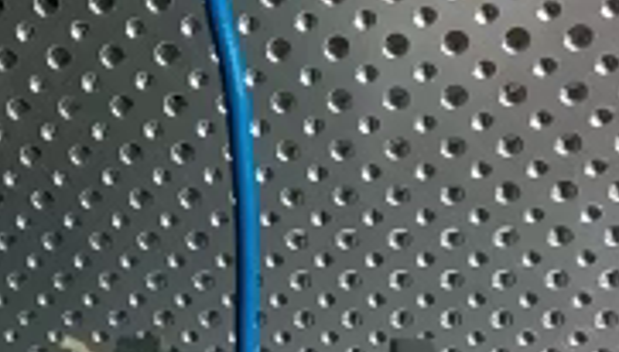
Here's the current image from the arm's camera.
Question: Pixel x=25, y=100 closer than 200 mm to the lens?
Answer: No.

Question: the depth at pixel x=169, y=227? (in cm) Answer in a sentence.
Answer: Relative to the camera, pixel x=169, y=227 sits at a depth of 40.6 cm.

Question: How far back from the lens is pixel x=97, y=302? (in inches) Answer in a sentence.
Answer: Seen from the camera, pixel x=97, y=302 lies at a depth of 17.0 in.

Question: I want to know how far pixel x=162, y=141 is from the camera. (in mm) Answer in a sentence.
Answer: Seen from the camera, pixel x=162, y=141 lies at a depth of 386 mm.

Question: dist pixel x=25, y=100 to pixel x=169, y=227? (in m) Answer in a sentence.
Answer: The segment joining pixel x=25, y=100 and pixel x=169, y=227 has a length of 0.074 m.

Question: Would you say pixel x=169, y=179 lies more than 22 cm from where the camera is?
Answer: Yes.

